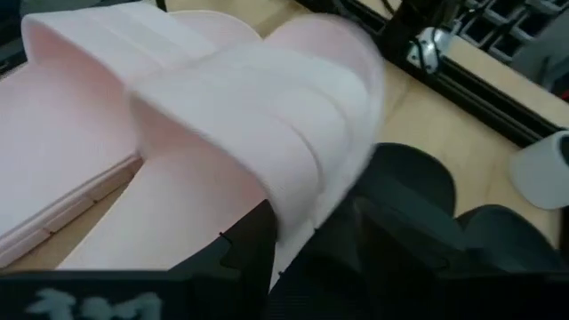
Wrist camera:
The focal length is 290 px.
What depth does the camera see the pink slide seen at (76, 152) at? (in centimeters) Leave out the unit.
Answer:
19.3
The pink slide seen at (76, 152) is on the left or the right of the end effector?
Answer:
left
